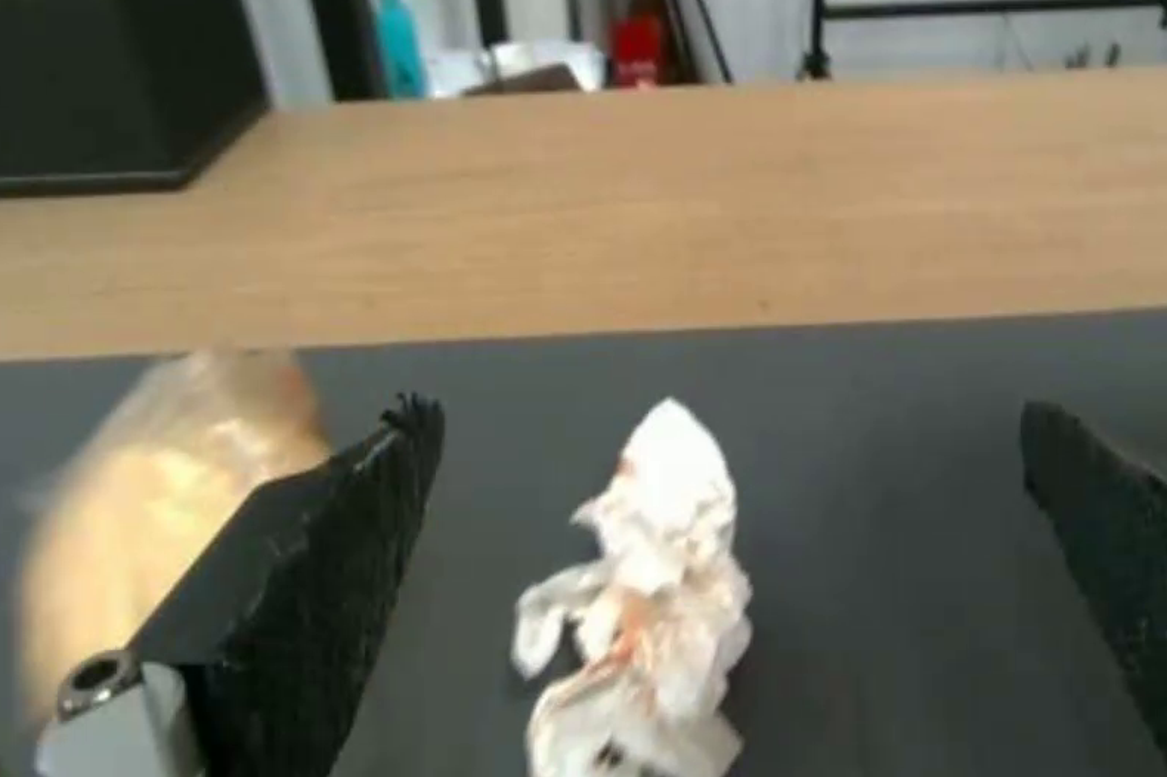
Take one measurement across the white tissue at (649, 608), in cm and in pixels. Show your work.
Actual size ≈ 6.1 cm
Endpoints: (516, 629), (750, 593)
Apparent size = √((750 - 516)² + (629 - 593)²) = 237 px
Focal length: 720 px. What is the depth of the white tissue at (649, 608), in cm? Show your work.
Distance = focal length · actual size / apparent size = 720 · 6.1 / 237 = 18.5 cm
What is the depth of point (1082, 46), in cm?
255.0
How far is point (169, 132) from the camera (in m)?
0.421
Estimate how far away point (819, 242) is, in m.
0.351
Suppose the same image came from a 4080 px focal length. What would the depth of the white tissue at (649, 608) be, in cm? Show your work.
Distance = focal length · actual size / apparent size = 4080 · 6.1 / 237 = 105.0 cm
